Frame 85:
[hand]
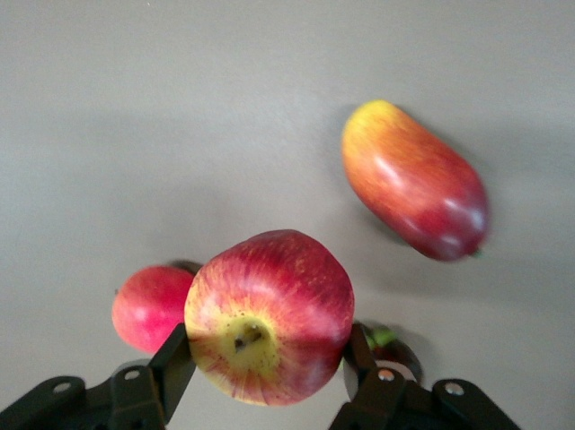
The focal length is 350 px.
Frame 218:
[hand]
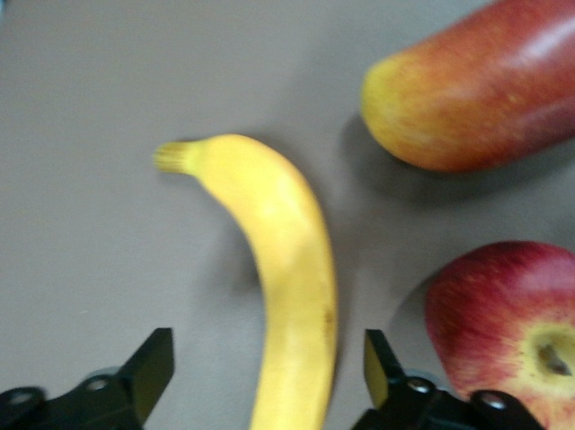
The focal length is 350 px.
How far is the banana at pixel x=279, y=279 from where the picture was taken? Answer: about 16.4 cm
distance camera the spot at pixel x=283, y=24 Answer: about 19.0 cm
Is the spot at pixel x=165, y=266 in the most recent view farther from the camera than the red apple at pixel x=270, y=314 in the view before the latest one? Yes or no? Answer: yes
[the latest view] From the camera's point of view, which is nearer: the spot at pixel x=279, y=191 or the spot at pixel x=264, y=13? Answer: the spot at pixel x=279, y=191
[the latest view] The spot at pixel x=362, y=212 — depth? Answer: about 18.7 cm
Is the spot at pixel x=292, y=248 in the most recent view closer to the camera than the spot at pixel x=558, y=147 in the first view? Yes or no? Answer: yes
